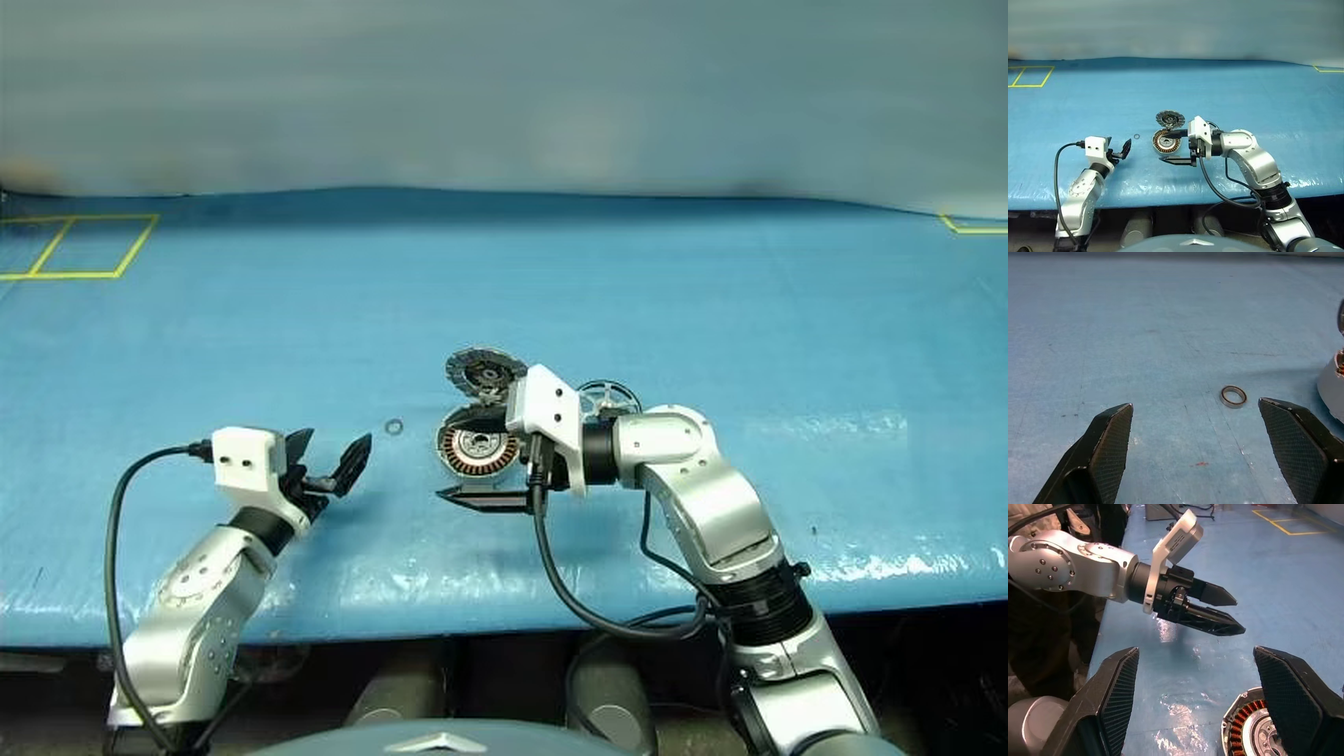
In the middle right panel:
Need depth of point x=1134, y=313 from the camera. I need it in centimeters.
25.1cm
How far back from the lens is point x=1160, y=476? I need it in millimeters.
124mm
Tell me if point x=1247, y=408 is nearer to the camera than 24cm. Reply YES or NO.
YES
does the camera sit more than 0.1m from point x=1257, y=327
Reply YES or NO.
YES
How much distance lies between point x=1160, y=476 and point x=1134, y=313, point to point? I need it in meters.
0.194m
